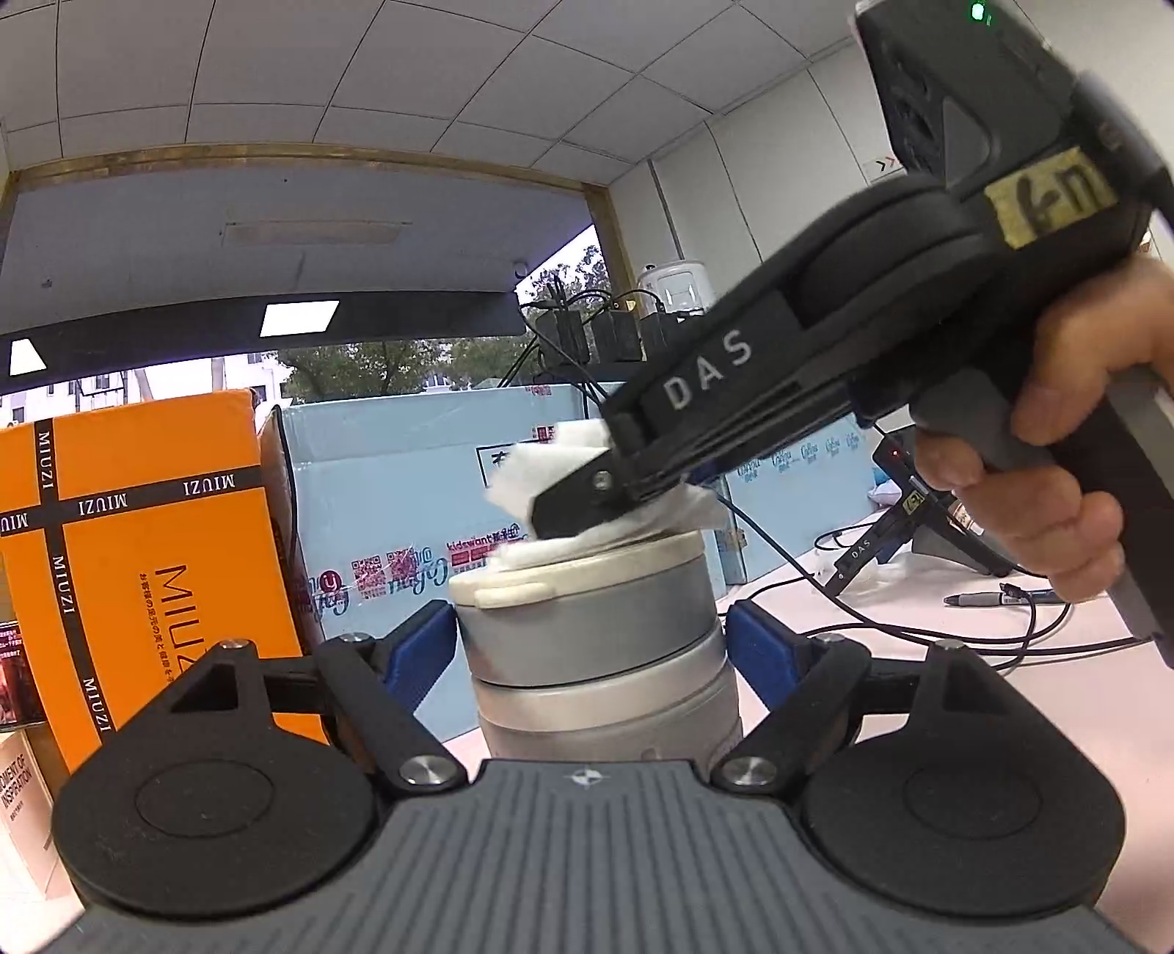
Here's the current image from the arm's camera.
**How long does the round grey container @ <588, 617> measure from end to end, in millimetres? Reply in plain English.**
The physical length of the round grey container @ <588, 617> comes to roughly 68 millimetres.

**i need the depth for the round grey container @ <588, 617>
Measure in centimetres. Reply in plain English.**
The camera is separated from the round grey container @ <588, 617> by 12.9 centimetres.

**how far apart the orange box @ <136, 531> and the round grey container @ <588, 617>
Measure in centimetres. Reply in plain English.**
The Euclidean distance from the orange box @ <136, 531> to the round grey container @ <588, 617> measures 31.8 centimetres.

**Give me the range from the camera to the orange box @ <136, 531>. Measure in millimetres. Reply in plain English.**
The orange box @ <136, 531> appears at a camera distance of 263 millimetres.

